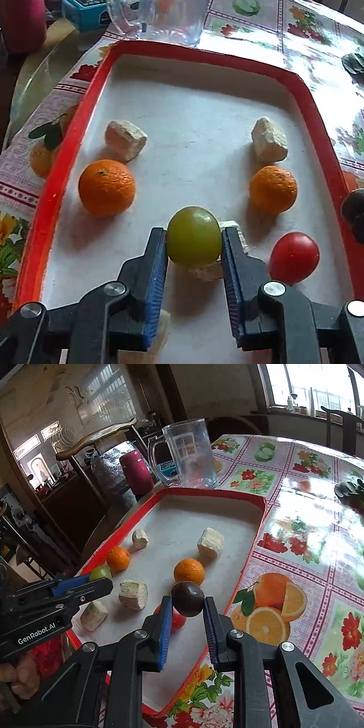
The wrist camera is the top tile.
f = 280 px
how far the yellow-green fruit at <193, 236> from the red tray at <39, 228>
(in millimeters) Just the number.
87
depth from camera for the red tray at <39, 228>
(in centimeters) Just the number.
13.2
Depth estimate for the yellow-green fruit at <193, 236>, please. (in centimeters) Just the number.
11.1
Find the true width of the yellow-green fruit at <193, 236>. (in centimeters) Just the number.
2.3
